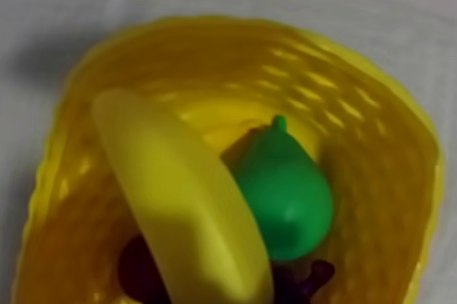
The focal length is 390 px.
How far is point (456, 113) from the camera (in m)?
0.25
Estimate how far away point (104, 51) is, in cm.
16.3
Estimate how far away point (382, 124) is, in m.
0.17
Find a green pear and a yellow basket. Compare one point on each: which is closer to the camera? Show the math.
Green pear: at (283, 193), depth ≈ 19.7 cm
Yellow basket: at (379, 105), depth ≈ 16.7 cm
Comparison: 16.7 < 19.7
Closer to the camera: yellow basket
